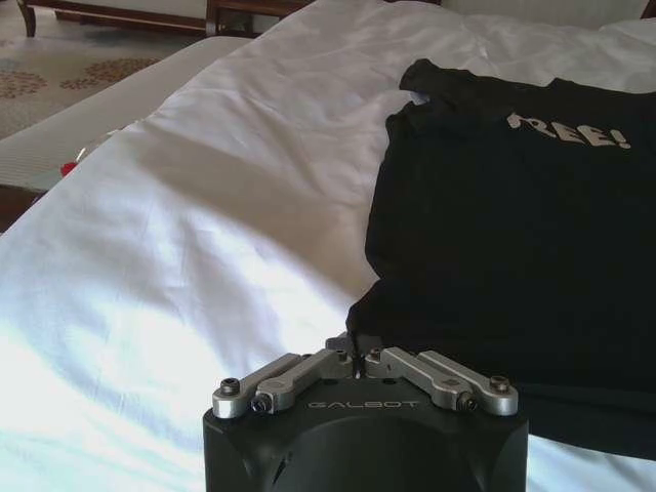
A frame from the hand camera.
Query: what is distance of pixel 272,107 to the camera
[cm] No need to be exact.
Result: 47
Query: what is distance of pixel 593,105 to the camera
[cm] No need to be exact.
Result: 64
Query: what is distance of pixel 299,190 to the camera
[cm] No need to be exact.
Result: 37
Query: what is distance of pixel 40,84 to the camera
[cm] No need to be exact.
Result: 228
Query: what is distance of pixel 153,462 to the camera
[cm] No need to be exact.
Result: 22
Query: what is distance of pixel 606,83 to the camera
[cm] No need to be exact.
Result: 77
